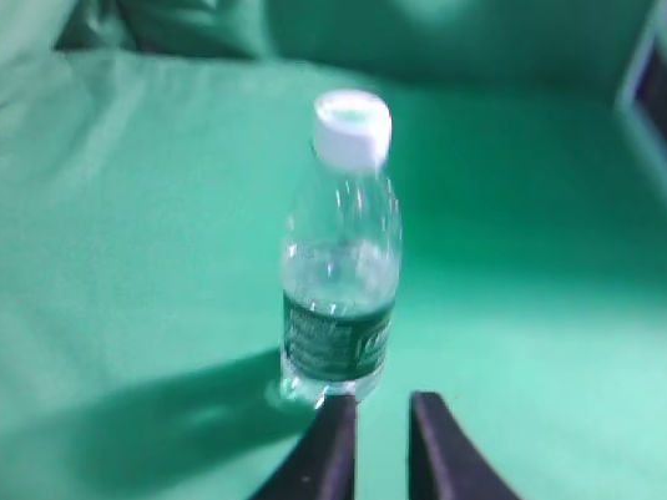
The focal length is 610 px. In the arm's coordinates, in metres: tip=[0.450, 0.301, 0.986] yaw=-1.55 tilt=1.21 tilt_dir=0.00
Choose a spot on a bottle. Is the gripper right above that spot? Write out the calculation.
Bottle: pixel (340, 262)
Spot straight below the gripper: below the picture
Error right in the picture ≈ -0.014 m
Error up in the picture ≈ 0.145 m
Picture right, in the arm's axes = (cos(yaw), sin(yaw)) = (cos(-1.55), sin(-1.55)) = (0.021, -1.000)
Picture up, in the arm's axes = (-sin(yaw), cos(yaw)) = (1.000, 0.021)
Move = error right × picture right + error up × picture up = -0.014 × (0.021, -1.000) + 0.145 × (1.000, 0.021) = (0.145, 0.017) m
Target = tip + move = (0.450, 0.301) + (0.145, 0.017) = (0.595, 0.318) m
Length of the move = √(0.145² + 0.017²) = 0.146 m
Lined up (within 0.02 m)? 0.146 ≥ 0.02, so no
